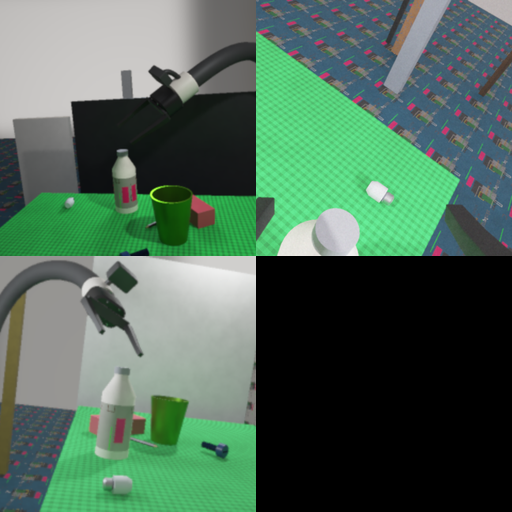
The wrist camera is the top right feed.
### camera distance: the plug at [380, 193] less than the spot at [277, 246]?
No.

### Which object lies further away from the lens, the spot at [467, 94] or the spot at [469, 205]? Answer in a sentence.
I'd go with the spot at [467, 94].

### Depth estimate for the spot at [469, 190], please. Answer in a sentence.
That's 1637 mm.

### What's the z-distance of the spot at [288, 239] from the camera? Answer in a sentence.
The depth is 219 mm.

### checking depth order, the spot at [415, 250] or the spot at [384, 73] nearer the camera? Tell me briefly.
the spot at [415, 250]

### Find the real distance, not the image one, between the spot at [469, 205] and the plug at [380, 193]. Tell me briefly.
Straight line: 1271 mm.

